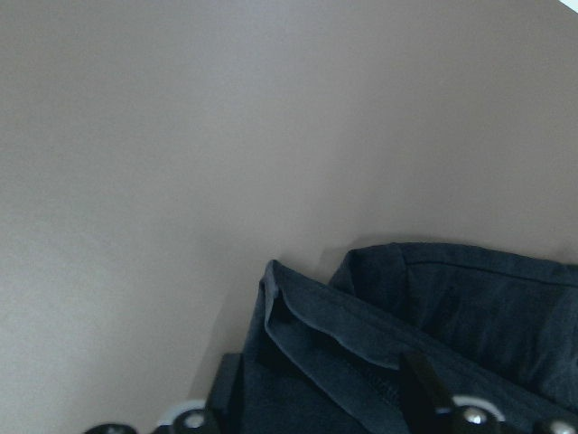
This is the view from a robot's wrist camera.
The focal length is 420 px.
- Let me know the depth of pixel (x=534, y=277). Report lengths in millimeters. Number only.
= 257
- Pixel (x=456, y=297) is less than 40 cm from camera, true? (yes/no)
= Yes
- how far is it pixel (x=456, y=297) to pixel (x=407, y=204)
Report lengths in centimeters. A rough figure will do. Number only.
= 6
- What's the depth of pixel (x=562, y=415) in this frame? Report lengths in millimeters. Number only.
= 232
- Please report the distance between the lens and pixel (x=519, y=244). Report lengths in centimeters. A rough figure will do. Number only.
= 26
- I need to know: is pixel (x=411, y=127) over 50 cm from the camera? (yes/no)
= No
